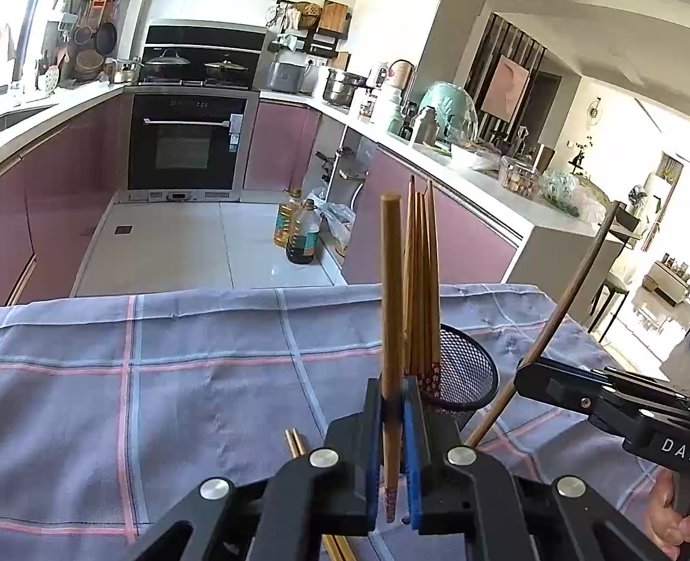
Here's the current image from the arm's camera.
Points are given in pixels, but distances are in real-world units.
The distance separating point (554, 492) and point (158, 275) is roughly 1.79 m.
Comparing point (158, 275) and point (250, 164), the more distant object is point (250, 164).
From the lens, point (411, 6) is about 1.63 m away.
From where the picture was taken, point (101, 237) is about 1.70 m away.
